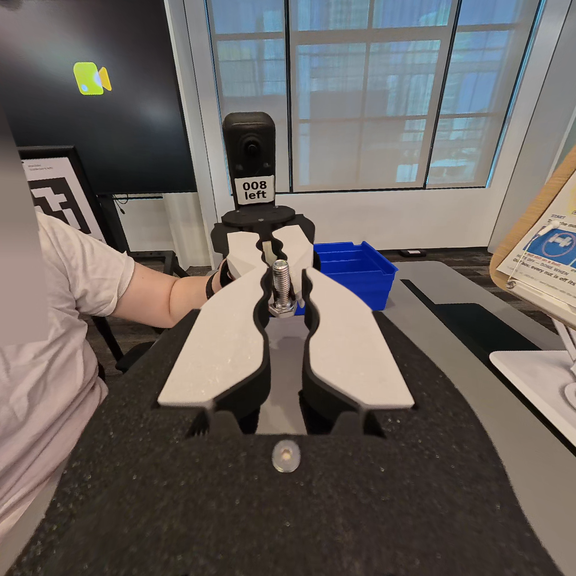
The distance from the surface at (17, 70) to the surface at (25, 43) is 0.134 m.
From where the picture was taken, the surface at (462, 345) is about 0.428 m away.
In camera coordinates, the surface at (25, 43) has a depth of 1.188 m.
